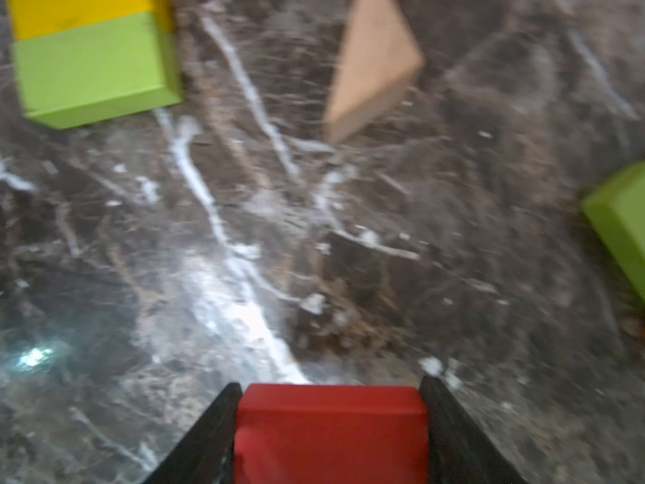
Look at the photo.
### Out of the table @ (240,259) and the red brick @ (332,432), which is closer in?
a) the table
b) the red brick
b) the red brick

### Quick one: the point at (231,353) nearer the lens than the point at (373,102)?
a) Yes
b) No
b) No

### Say the depth of the point at (465,161).
a) 2.8 inches
b) 15.0 inches
c) 4.9 inches
d) 8.6 inches
c) 4.9 inches

### How far back from the lens is the point at (141,405)?
a) 5.4 inches
b) 3.7 inches
a) 5.4 inches

### What's the camera's distance to the point at (194,226)?
a) 5.2 inches
b) 10.3 inches
a) 5.2 inches

### Could you tell me how far apart the table @ (240,259) and the red brick @ (332,432) really are?
a) 5.9 inches
b) 1.7 inches
c) 3.2 inches
d) 0.9 inches
c) 3.2 inches

